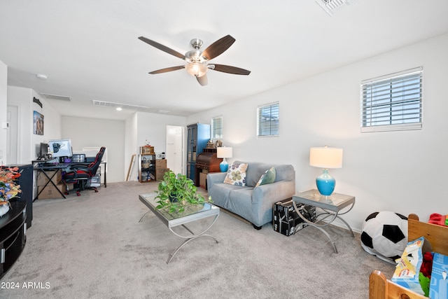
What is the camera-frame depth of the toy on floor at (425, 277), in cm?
102.7
